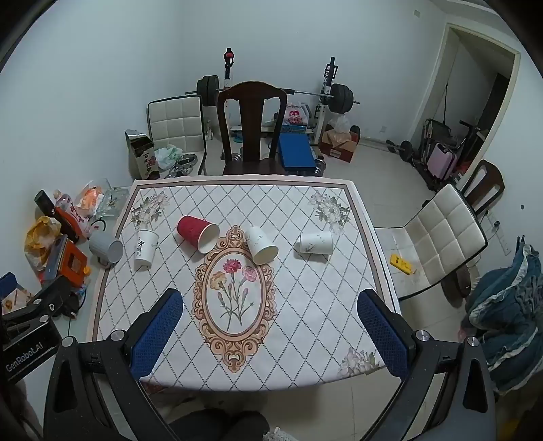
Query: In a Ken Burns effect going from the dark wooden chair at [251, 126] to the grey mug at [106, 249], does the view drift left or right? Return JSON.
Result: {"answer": "left"}
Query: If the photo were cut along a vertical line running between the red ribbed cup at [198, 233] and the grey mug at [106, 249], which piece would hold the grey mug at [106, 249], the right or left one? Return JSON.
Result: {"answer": "left"}
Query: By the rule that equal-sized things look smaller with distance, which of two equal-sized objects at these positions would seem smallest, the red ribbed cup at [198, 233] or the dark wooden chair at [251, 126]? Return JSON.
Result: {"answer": "the dark wooden chair"}
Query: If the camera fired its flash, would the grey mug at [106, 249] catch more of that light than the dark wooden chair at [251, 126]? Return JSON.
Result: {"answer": "yes"}
